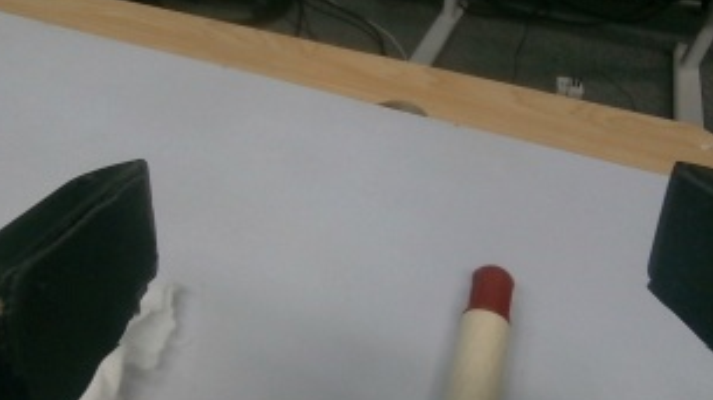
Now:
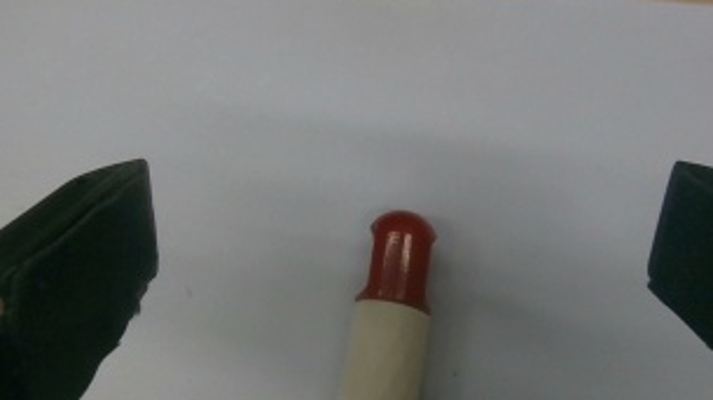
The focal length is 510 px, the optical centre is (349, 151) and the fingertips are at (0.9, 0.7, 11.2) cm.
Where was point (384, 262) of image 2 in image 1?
[483, 289]
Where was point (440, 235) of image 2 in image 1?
[516, 285]
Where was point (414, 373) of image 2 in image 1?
[501, 357]
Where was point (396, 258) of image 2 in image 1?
[491, 288]
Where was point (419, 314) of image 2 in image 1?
[505, 323]
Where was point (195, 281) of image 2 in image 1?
[351, 295]
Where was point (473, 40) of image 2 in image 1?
[537, 179]
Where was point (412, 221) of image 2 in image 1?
[501, 271]
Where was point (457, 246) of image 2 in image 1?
[525, 299]
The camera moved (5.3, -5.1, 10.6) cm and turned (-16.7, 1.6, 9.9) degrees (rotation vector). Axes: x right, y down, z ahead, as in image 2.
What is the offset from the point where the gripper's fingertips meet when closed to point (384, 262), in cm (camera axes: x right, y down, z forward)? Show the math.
Same point in image 1: (483, 289)
Lens distortion: small
With the camera's turn undone = (483, 289) rotated by (16.7, -1.6, -9.9) degrees = (473, 115)
Parallax in y = 115 - 262 = -147 px
Pixels from centre = 115 - 151 = -36 px
Depth = (focal length × move down - pixels from centre × move ahead) / parallax = (510 × (-5.1) - (-36) × 10.6) / (-147) = (-2601 - (-381.6)) / (-147) = -2219.4 / (-147) = 15.1 cm
Right of the camera = (x - centre x) × depth / focal length = (384 - 349) × 15.1 / 510 = 1.0 cm
Down from the camera = (y - centre y) × depth / focal length = (262 - 151) × 15.1 / 510 = 3.3 cm
Offset = (right, down, depth) - fingertips = (1.0, 3.3, 15.1) - (0.9, 0.7, 11.2) = (0.1, 2.6, 3.9) cm
Would the fingertips close on that exact spot? no
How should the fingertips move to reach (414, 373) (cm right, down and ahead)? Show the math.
Same point in image 1: (501, 357)
Lens distortion: small
With the camera's turn undone = (501, 357) rotated by (16.7, -1.6, -9.9) degrees = (495, 173)
Parallax in y = 173 - 373 = -200 px
Pixels from centre = 173 - 151 = 22 px
Depth = (focal length × move down - pixels from centre × move ahead) / parallax = (510 × (-5.1) - 22 × 10.6) / (-200) = (-2601 - 233.2) / (-200) = -2834.2 / (-200) = 14.2 cm
Right of the camera = (x - centre x) × depth / focal length = (414 - 349) × 14.2 / 510 = 1.8 cm
Down from the camera = (y - centre y) × depth / focal length = (373 - 151) × 14.2 / 510 = 6.2 cm
Offset = (right, down, depth) - fingertips = (1.8, 6.2, 14.2) - (0.9, 0.7, 11.2) = (0.9, 5.5, 3.0) cm
Would the fingertips close on that exact spot? no
